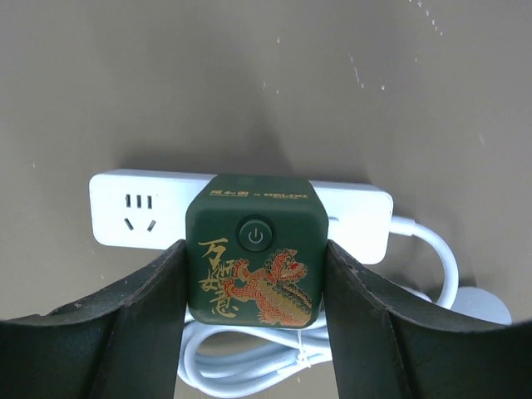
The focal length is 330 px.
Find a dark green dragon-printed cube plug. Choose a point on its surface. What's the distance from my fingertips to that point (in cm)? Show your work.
Where the fingertips would meet: pixel (257, 246), depth ≈ 14.9 cm
Dark green dragon-printed cube plug: pixel (258, 228), depth ≈ 12.0 cm
Ahead = object depth − fingertip depth = 12.0 − 14.9 = -2.9 cm
Right of the fingertips ≈ 0.1 cm
Down from the fingertips ≈ -1.1 cm
Straight-line distance = √(ahead² + right² + down²) = √((-2.9)² + 0.1² + (-1.1)²) = 3.1 cm
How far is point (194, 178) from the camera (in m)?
0.188
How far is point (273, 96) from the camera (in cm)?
19.6
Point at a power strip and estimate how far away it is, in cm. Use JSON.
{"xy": [139, 207], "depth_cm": 18.8}
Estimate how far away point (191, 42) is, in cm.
19.1
